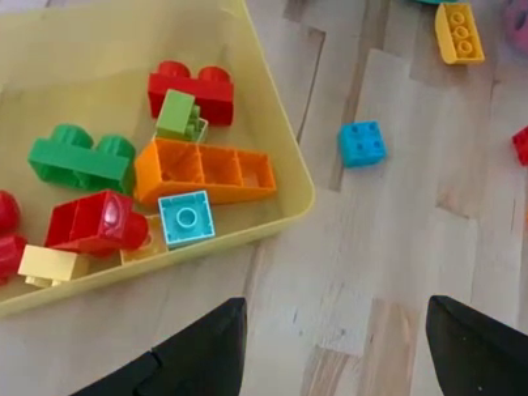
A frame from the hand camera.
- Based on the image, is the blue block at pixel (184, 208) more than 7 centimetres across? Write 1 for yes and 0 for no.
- 0
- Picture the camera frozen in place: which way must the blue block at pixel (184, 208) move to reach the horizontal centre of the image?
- Right
